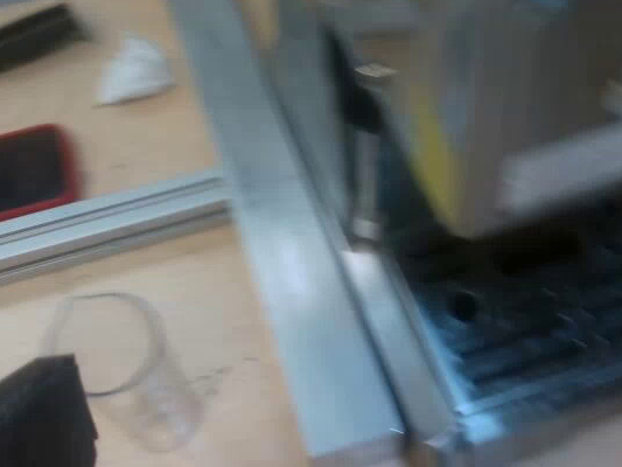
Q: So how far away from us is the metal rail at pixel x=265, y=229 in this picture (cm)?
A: 43.2 centimetres
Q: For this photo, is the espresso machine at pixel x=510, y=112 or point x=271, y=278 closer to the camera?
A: the espresso machine at pixel x=510, y=112
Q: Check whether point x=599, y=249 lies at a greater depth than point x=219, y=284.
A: no
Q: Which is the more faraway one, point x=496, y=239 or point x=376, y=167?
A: point x=496, y=239
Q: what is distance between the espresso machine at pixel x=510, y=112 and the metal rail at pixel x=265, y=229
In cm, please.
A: 26.7 centimetres
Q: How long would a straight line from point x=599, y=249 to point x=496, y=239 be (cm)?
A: 5.9 centimetres
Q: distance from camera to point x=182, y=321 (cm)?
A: 46.0 centimetres
